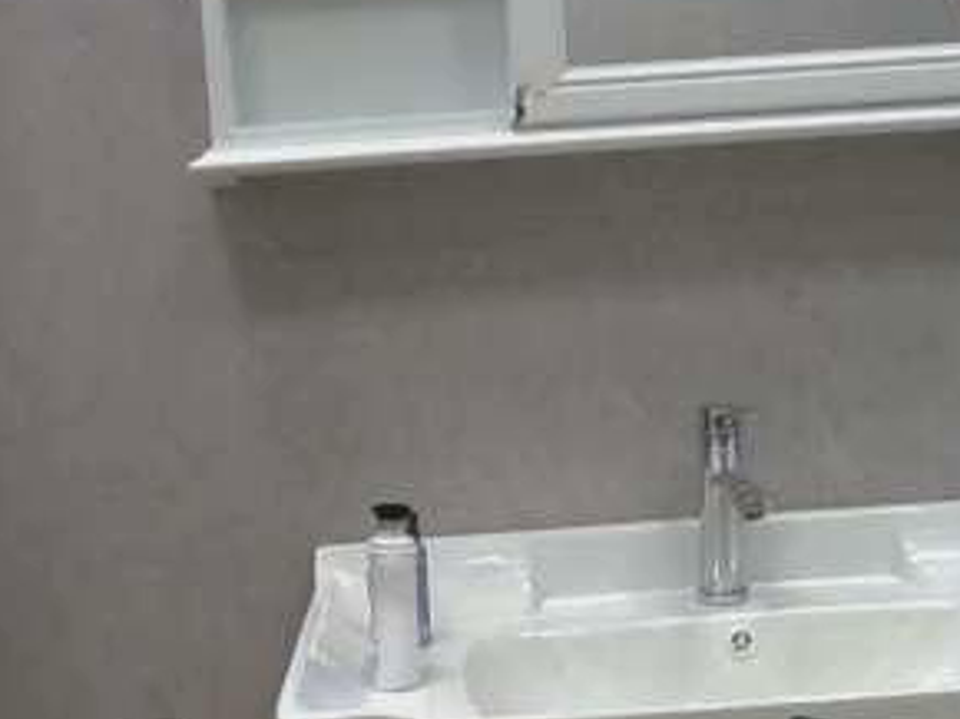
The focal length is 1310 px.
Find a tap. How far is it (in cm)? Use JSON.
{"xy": [733, 501], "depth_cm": 123.9}
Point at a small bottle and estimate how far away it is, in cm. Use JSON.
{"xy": [395, 545], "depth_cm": 102.3}
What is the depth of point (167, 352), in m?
1.292
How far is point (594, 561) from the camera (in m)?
1.297
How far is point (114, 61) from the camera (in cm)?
126.0
